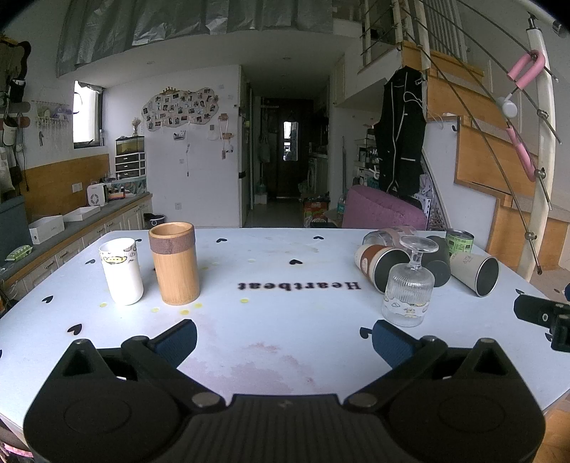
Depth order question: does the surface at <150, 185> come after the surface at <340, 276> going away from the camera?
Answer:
Yes
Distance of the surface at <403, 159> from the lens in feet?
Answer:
3.4 ft
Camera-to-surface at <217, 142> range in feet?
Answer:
8.4 ft
